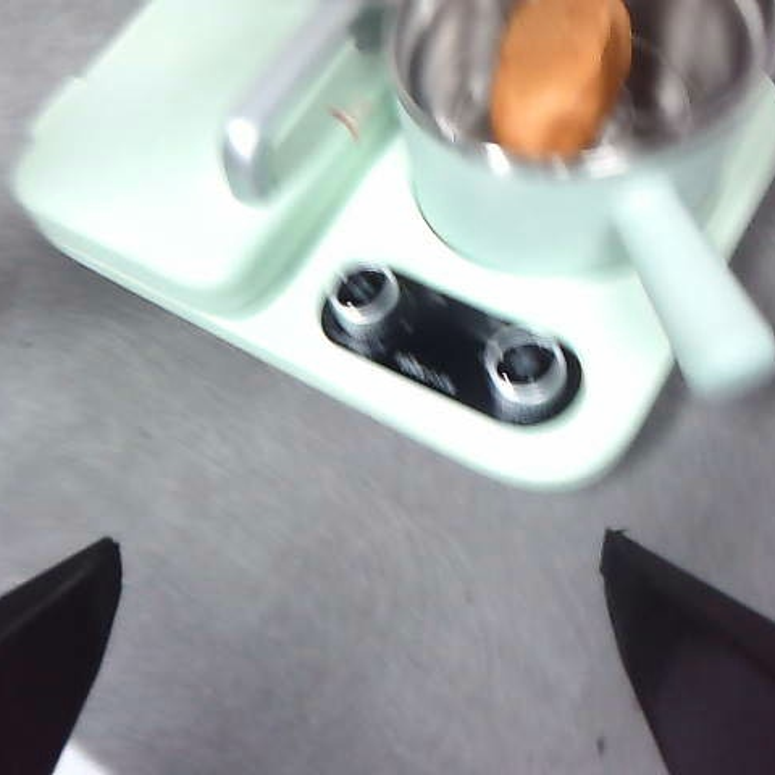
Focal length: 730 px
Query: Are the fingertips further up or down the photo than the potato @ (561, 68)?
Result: down
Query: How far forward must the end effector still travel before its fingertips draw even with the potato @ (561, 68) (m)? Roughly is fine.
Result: 0.22
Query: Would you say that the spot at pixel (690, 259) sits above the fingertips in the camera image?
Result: yes
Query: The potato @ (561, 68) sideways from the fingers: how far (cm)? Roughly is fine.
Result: 8 right
